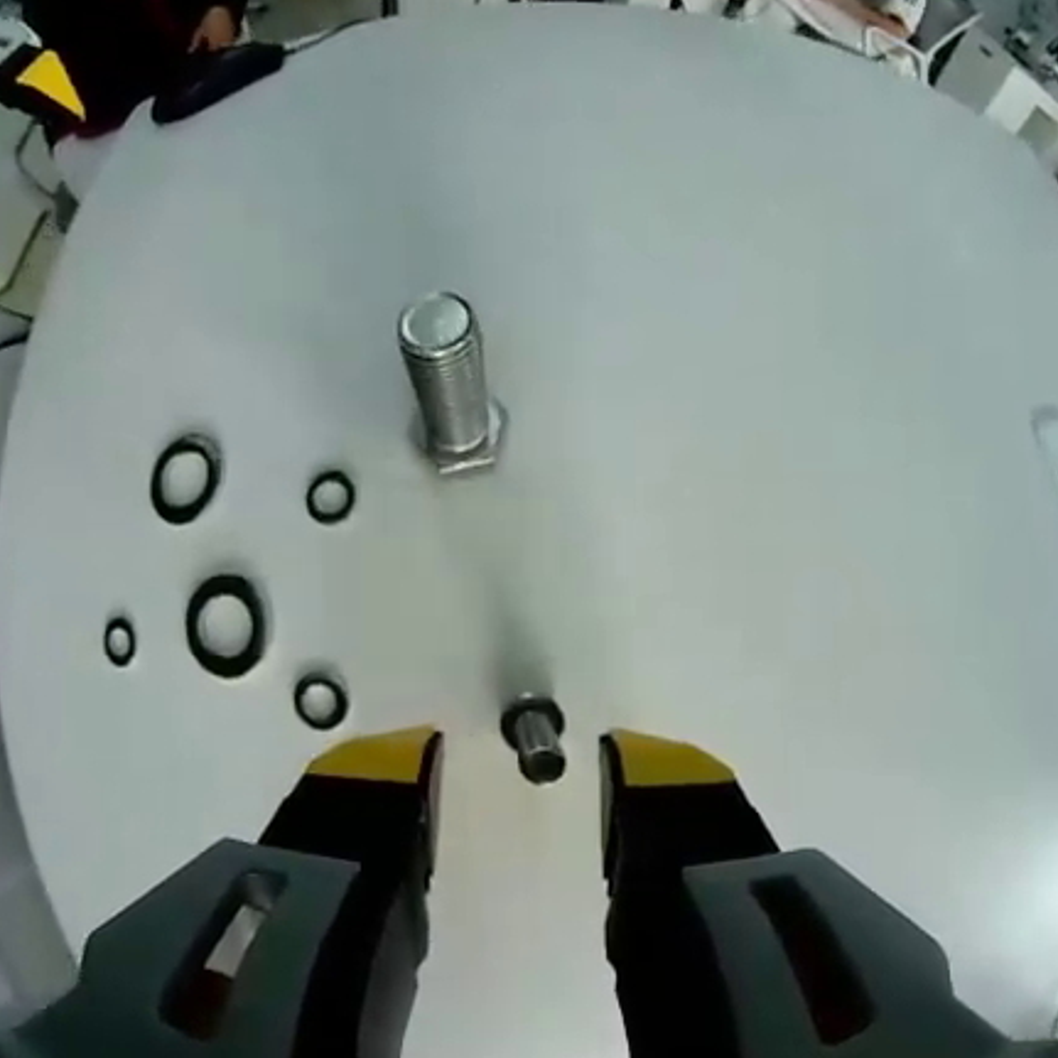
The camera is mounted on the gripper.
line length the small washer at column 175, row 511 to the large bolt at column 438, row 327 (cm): 13.1
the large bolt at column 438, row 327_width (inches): 0.7
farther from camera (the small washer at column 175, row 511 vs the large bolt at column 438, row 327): small washer
